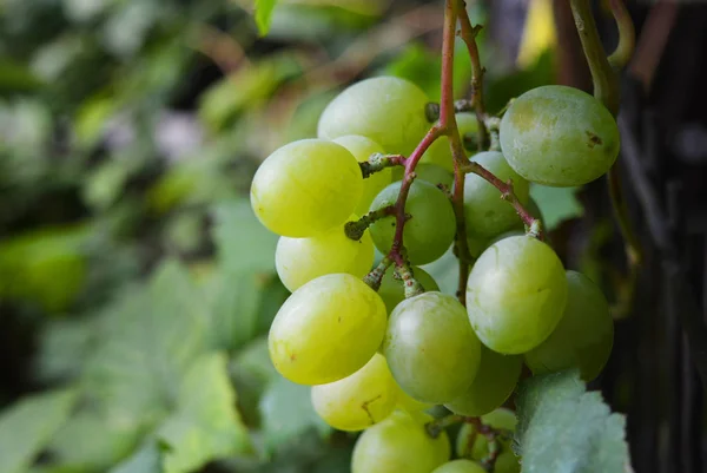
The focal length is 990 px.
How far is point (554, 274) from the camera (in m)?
0.16
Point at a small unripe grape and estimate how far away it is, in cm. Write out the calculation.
Location: (326, 329)
Endpoints: (276, 368), (377, 294)
Apparent span = sqrt((377 - 276)**2 + (368 - 294)**2) = 125 px
Real span ~ 2.2 cm
Distance from the camera = focal length * real span / apparent span = 990 * 2.2 / 125 = 17.4 cm
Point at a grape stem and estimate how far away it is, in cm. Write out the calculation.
Location: (404, 194)
Endpoints: (391, 260), (433, 126)
Apparent span = sqrt((433 - 391)**2 + (260 - 126)**2) = 140 px
Real span ~ 2.5 cm
Distance from the camera = focal length * real span / apparent span = 990 * 2.5 / 140 = 17.7 cm
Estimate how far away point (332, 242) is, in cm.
18.1
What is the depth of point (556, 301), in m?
0.16
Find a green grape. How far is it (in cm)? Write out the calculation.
Location: (559, 136)
Endpoints: (501, 126), (618, 146)
Apparent span = sqrt((618 - 501)**2 + (146 - 126)**2) = 119 px
Real span ~ 2.0 cm
Distance from the camera = focal length * real span / apparent span = 990 * 2.0 / 119 = 16.6 cm
